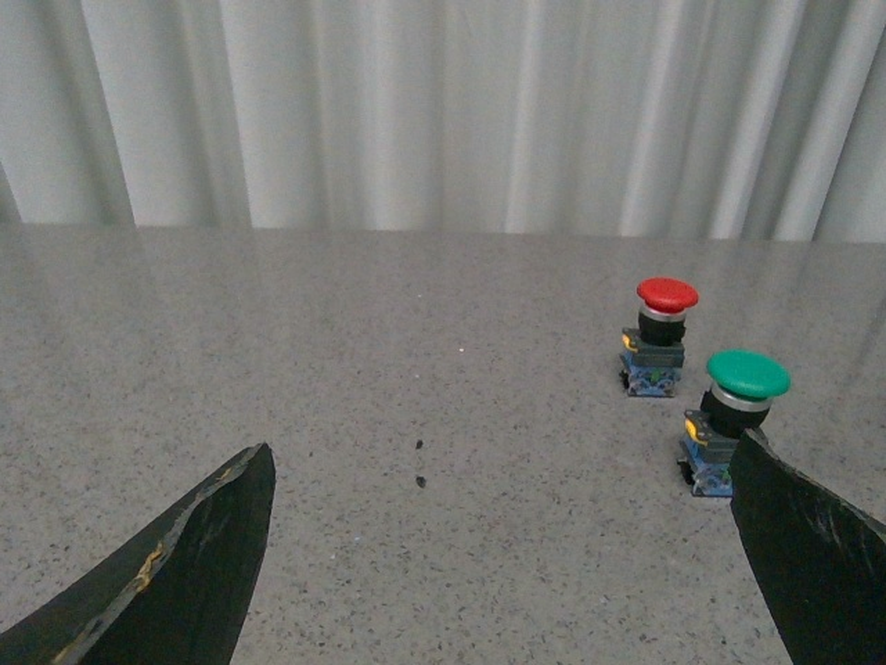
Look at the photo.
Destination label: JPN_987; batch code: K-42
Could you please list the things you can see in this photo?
I can see two push buttons with coloured caps, a speckled grey surface, a pale curtain-like backdrop and two dark gripper fingers.
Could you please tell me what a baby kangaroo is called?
A baby kangaroo is called a joey.
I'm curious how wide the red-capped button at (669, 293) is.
1.4 inches
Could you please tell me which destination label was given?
The destination label given is JPN_987.
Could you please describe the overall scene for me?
Two mushroom-shaped push buttons stand on the right side of a speckled grey surface, with a pale, pleated backdrop behind them. The dark fingers of a gripper reach in from the lower left and lower right corners. Most of the surface is otherwise clear.
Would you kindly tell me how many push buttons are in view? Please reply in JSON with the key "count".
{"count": 2}
